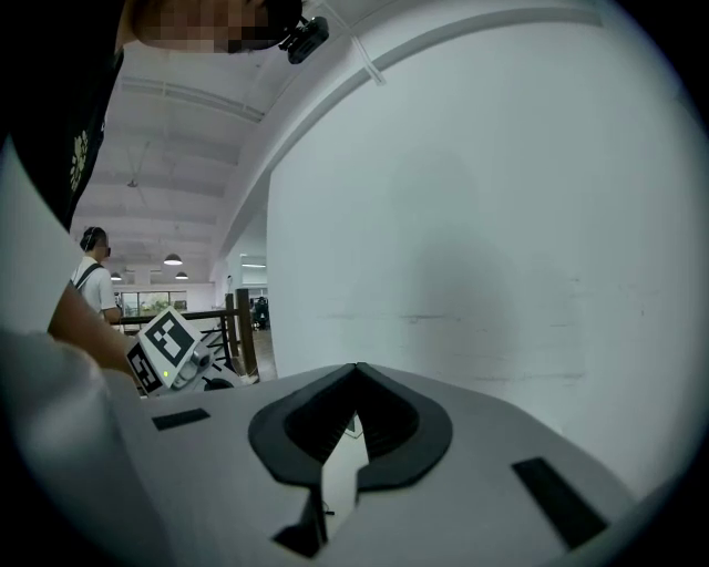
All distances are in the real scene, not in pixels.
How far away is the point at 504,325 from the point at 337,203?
0.655 meters

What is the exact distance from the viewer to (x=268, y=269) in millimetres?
1062

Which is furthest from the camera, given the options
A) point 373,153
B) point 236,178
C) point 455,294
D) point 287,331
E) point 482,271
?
point 236,178

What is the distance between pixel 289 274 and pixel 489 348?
880 millimetres

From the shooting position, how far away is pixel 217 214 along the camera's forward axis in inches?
145.96

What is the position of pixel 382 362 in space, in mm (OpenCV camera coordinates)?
(80, 253, 483)

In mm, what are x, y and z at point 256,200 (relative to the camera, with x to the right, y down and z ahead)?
(-1075, -859, 1532)

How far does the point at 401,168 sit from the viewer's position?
440 millimetres

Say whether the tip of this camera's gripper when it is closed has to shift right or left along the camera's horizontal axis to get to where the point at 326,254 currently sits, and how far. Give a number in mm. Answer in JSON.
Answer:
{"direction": "left", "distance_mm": 116}

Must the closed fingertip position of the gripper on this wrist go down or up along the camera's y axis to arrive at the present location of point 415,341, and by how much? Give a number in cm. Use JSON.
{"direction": "down", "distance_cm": 10.9}

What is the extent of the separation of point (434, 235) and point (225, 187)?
15.603 feet

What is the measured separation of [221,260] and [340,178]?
15.249ft

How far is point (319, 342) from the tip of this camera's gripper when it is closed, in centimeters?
64.0

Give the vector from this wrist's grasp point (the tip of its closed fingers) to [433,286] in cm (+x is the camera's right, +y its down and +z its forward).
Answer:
(19.7, -4.0, 28.5)

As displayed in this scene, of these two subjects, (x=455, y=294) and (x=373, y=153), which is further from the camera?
(x=373, y=153)

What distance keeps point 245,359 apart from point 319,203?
7.132 ft

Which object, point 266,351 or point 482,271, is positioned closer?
point 482,271

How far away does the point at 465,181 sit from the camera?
328 millimetres

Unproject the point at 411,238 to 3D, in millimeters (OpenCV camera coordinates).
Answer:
(147, -114, 429)

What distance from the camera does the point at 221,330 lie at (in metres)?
1.699

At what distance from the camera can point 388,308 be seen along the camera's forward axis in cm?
47.6

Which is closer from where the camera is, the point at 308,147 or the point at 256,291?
the point at 308,147

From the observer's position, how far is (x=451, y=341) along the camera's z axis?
0.357 meters

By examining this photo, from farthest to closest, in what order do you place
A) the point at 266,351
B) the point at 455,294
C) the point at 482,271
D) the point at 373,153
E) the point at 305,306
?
the point at 266,351, the point at 305,306, the point at 373,153, the point at 455,294, the point at 482,271

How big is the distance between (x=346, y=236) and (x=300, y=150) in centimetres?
76.4

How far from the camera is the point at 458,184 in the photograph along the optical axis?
34.2cm

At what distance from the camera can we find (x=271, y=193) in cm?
108.9
